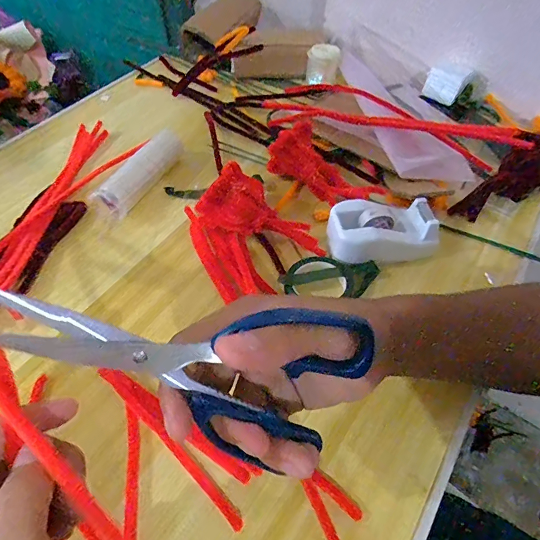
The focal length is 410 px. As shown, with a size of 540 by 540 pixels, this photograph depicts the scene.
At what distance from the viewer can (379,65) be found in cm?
60.3

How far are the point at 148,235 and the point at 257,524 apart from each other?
0.28 metres

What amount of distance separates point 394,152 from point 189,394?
362mm

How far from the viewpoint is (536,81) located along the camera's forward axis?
496 mm

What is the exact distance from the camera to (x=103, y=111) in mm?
539

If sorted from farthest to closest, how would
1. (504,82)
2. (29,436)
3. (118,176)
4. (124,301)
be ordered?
1. (504,82)
2. (118,176)
3. (124,301)
4. (29,436)

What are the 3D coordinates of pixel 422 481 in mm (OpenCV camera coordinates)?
(105, 146, 280)

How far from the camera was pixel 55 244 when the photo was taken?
0.41 metres

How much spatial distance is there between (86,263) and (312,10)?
1.686 ft

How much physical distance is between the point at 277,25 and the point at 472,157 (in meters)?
0.44

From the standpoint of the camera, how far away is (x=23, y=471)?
0.17 meters

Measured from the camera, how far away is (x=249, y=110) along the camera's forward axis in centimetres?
53.5

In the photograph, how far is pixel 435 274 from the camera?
386 mm

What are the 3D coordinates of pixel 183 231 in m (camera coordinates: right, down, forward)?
(-0.088, -0.039, 0.413)

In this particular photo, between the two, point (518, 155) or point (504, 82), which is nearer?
point (518, 155)

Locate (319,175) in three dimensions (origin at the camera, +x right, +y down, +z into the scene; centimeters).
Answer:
(5.2, -10.0, 42.9)

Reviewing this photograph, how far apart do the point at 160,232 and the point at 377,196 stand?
224 mm

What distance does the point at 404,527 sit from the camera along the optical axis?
0.866 ft

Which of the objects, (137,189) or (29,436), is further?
(137,189)

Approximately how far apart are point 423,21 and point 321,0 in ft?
0.54

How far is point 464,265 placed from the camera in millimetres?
390

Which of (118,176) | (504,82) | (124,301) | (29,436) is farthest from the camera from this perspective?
(504,82)

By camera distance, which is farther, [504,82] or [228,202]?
[504,82]
